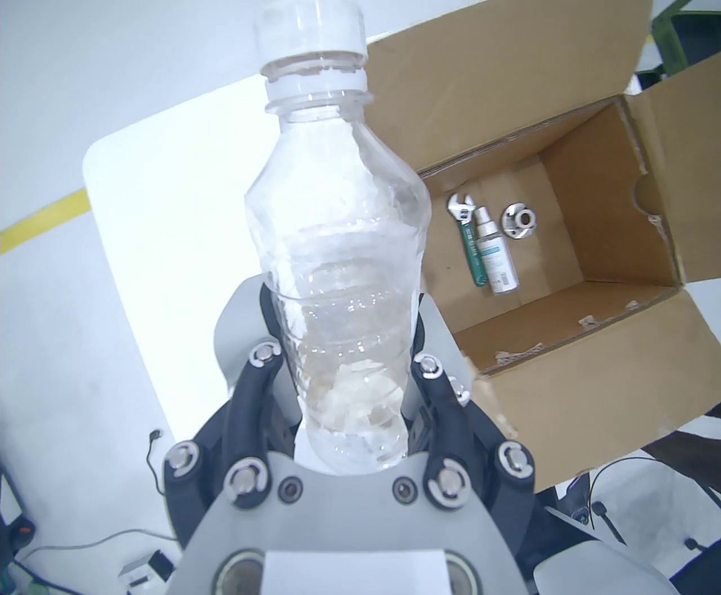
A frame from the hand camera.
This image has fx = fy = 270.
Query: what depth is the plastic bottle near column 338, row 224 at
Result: It's 3.4 in away.
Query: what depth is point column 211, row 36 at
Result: It's 40.2 in away.
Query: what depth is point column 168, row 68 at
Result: It's 40.3 in away.
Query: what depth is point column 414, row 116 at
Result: It's 10.3 in away.
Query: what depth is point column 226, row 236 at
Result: It's 18.0 in away.
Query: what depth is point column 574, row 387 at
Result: It's 11.0 in away.
